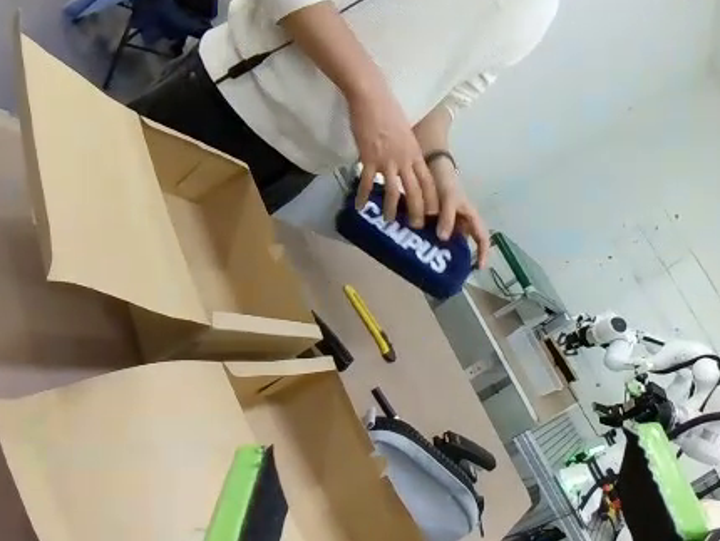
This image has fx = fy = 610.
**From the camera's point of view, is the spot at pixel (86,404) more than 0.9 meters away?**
No

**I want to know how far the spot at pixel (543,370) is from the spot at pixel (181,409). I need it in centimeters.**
208.1 centimeters

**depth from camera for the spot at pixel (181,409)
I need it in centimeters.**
41.0 centimeters

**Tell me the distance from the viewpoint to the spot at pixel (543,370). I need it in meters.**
2.288 meters

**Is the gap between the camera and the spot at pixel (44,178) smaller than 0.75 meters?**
Yes

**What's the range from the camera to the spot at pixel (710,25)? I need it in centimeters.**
284.9 centimeters

